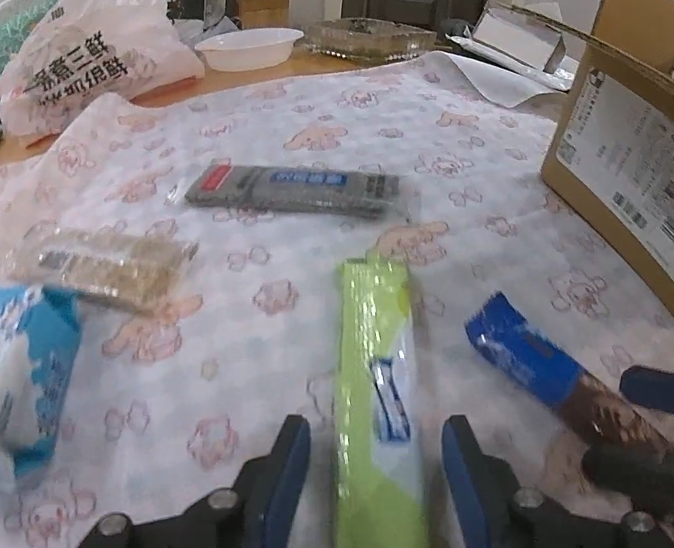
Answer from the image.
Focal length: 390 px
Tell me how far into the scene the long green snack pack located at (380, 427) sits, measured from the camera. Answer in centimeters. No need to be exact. Roughly 12 cm from the viewpoint.
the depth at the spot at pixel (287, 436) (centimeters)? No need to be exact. It's about 10 cm away.
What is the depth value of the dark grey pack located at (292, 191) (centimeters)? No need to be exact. The dark grey pack located at (292, 191) sits about 21 cm away.
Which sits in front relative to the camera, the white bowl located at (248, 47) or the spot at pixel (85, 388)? The spot at pixel (85, 388), it seems.
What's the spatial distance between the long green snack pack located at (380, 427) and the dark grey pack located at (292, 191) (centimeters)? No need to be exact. Around 14 cm, point to point.
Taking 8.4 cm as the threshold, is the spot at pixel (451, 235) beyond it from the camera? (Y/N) Y
